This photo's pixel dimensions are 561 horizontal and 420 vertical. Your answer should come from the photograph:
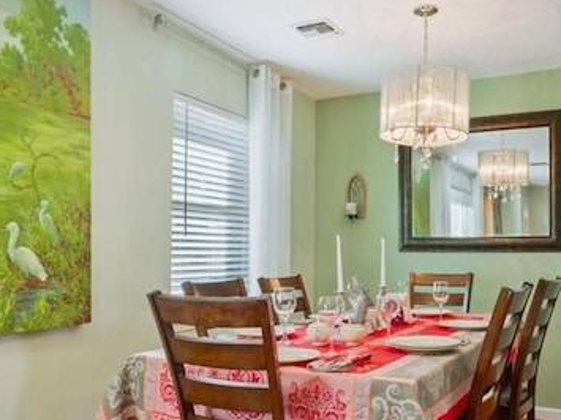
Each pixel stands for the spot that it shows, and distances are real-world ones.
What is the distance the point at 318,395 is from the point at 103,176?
1.81 meters

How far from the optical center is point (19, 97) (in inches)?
100

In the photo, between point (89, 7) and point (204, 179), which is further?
point (204, 179)

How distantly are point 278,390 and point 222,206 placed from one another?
239 cm

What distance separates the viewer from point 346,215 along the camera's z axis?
4.58 meters

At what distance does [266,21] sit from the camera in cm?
330

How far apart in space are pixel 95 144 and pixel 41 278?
0.72 m

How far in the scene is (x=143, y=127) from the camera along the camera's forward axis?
319 centimetres

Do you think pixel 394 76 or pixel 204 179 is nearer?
pixel 394 76

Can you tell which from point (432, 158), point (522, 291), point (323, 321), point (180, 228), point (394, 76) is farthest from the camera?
point (432, 158)

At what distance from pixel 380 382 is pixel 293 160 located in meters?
3.14

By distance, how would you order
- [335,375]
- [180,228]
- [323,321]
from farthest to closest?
[180,228] > [323,321] > [335,375]

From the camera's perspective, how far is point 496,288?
3905mm

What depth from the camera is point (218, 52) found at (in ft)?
12.4

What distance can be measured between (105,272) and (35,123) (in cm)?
77

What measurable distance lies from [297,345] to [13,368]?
124 centimetres

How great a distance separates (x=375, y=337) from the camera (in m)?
2.18

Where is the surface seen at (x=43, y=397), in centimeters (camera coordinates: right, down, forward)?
(-103, 83, 257)

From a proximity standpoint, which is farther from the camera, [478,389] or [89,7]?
[89,7]

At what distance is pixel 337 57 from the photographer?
12.5 ft

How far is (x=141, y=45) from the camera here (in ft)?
10.5

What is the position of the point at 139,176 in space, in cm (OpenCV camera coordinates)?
(-74, -17, 315)

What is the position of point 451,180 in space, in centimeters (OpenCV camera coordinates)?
(128, -22, 414)
